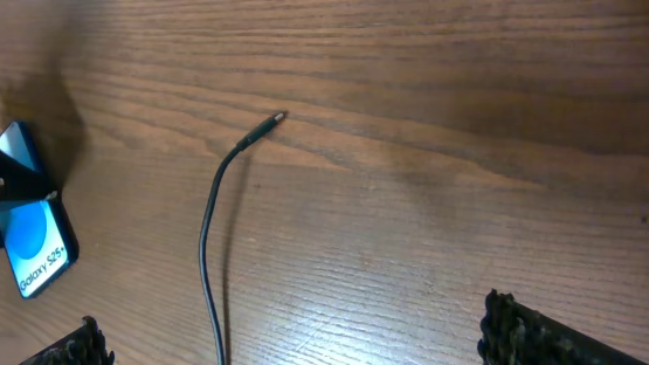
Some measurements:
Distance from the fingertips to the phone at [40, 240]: 31.2cm.
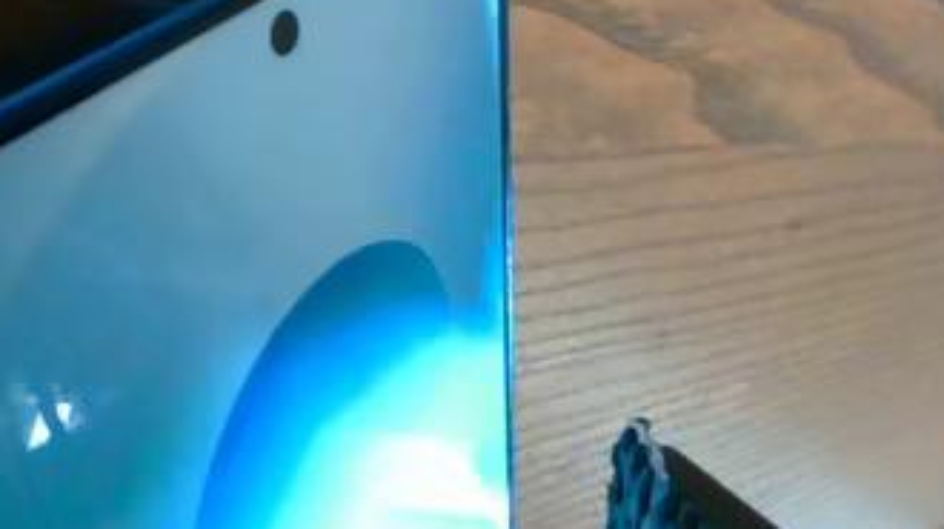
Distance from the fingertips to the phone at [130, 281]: 3.9cm.
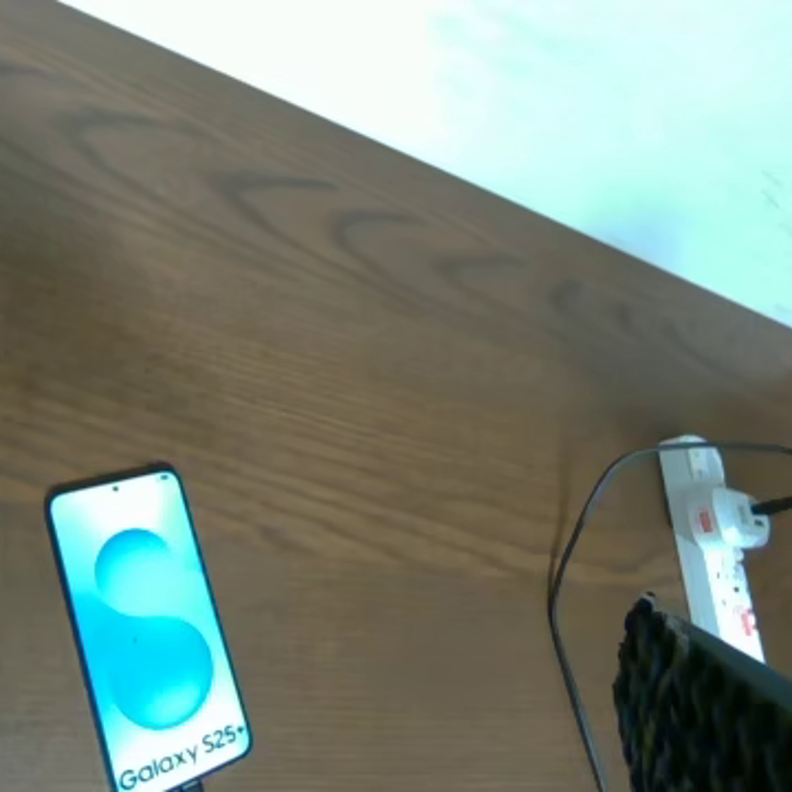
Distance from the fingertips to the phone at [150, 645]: 29.6cm.
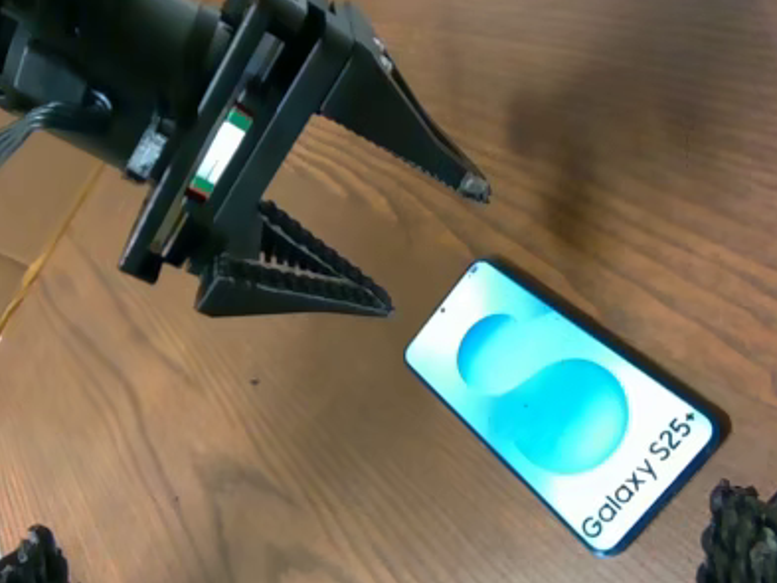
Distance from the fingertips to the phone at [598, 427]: 21.4cm.
